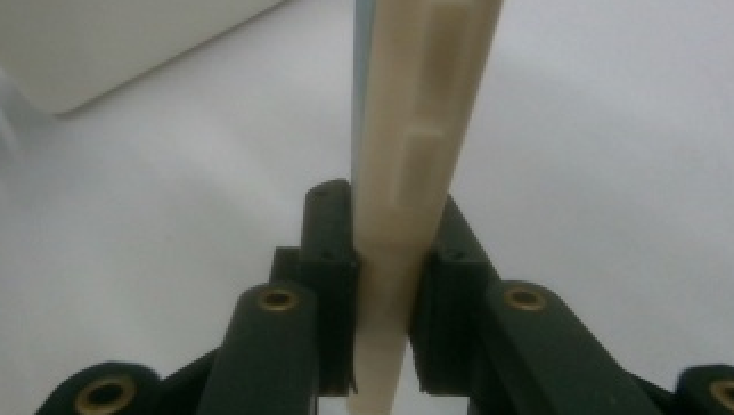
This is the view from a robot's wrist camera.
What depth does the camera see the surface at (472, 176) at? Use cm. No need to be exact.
23 centimetres
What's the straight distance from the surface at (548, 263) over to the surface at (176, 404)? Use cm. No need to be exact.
17 centimetres
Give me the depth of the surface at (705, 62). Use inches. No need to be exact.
11 inches
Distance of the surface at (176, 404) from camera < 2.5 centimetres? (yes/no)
no
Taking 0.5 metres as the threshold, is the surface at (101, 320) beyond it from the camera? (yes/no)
no
